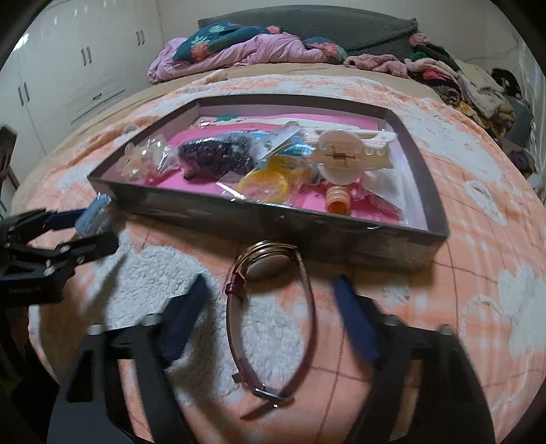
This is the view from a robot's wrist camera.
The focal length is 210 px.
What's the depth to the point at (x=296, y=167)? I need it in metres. 0.156 m
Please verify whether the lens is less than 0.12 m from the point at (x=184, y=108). no
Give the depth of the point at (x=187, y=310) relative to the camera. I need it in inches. 3.4 in
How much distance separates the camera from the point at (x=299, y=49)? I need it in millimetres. 1015 mm
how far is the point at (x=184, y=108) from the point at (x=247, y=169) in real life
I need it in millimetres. 204 mm
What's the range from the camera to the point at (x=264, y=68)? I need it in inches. 34.4 in
